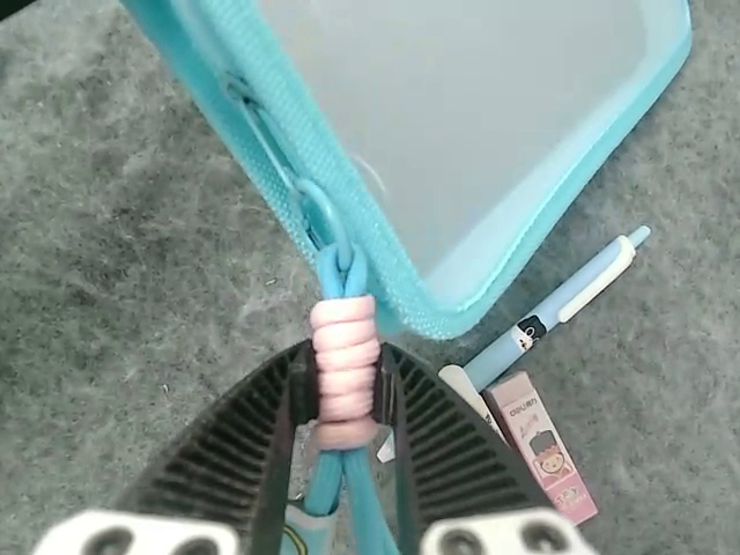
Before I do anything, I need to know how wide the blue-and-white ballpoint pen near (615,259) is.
1.2 centimeters
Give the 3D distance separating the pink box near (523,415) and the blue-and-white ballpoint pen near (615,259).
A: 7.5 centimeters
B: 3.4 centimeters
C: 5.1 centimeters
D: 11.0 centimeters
A
